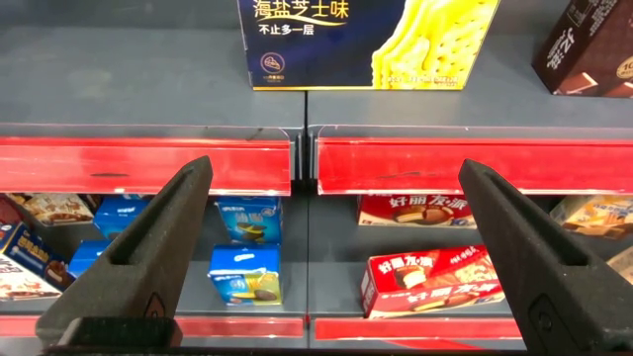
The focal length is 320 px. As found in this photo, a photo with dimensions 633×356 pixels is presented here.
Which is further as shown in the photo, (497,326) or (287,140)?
(497,326)

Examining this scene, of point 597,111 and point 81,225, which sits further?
point 81,225

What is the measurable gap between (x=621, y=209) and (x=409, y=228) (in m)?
0.322

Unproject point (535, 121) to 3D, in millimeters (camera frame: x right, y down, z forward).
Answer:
(152, -39, 222)

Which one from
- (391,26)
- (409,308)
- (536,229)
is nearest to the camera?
(536,229)

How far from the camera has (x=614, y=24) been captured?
0.199 m

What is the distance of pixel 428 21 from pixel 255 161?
0.472ft

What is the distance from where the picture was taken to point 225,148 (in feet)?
0.711

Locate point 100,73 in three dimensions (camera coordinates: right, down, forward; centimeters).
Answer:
(-17.4, -8.4, 25.9)

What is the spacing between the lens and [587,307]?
0.066 meters

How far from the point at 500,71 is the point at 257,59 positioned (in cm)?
19.2

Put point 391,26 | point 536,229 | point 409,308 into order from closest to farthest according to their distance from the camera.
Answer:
point 536,229, point 391,26, point 409,308

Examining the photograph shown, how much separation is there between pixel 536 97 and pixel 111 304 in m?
0.282

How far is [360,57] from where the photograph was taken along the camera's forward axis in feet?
0.726

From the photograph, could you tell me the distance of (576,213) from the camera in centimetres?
51.7

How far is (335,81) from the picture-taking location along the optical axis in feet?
0.773

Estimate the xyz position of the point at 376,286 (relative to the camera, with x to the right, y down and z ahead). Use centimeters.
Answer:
(8.1, 14.5, 42.8)

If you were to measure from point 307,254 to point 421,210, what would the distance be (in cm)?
20.5

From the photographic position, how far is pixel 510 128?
21.8 centimetres

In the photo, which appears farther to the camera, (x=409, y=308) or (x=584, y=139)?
(x=409, y=308)

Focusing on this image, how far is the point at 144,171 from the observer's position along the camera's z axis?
0.738 feet

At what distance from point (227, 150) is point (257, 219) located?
24.0 cm

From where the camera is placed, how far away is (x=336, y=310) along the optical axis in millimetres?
495
